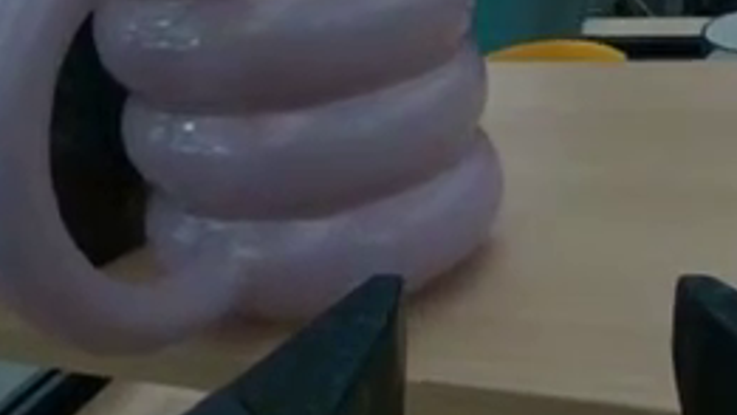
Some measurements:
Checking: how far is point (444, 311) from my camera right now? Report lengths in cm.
20.8 centimeters.
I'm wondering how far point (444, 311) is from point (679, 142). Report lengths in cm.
10.4 centimeters.
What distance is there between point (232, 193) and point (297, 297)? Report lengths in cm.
2.6 centimeters.
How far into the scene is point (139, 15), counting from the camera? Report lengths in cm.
18.5 centimeters.
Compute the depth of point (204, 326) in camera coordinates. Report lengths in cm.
19.6 centimeters.
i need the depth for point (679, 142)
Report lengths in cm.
26.6 centimeters.
